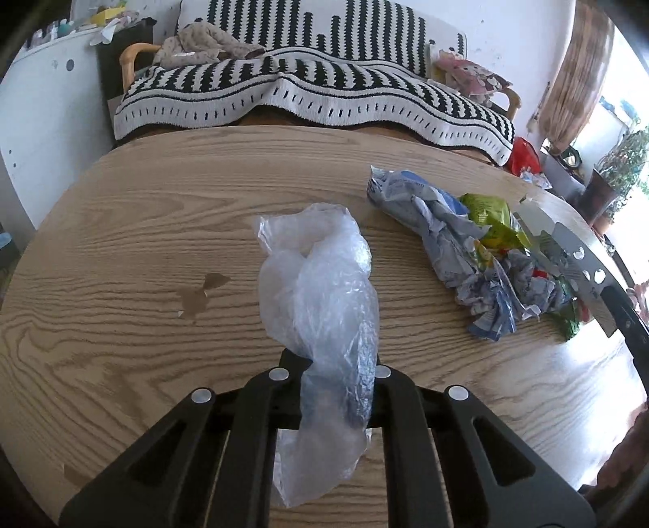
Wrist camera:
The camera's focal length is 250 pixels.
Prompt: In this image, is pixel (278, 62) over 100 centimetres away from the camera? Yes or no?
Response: no

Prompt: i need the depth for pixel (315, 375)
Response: 7.9 centimetres

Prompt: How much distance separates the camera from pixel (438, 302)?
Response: 17.7 centimetres

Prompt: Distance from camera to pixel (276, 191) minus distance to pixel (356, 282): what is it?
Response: 13.5 centimetres

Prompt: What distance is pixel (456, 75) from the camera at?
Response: 84.4 centimetres

